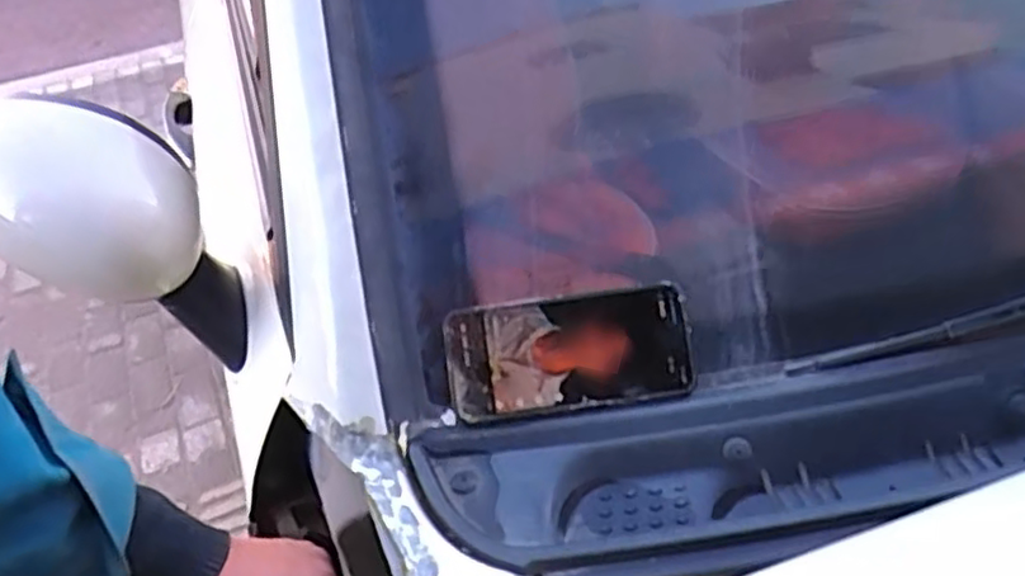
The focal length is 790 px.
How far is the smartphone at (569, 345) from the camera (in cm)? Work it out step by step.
Edge pixels: (447, 369), (689, 337)
True size across the line of sight ~ 16.4 cm
Size in the image = sqrt((689 - 447)**2 + (369 - 337)**2) = 244 px
Depth = focal length * true size / size in the image = 790 * 16.4 / 244 = 53.1 cm
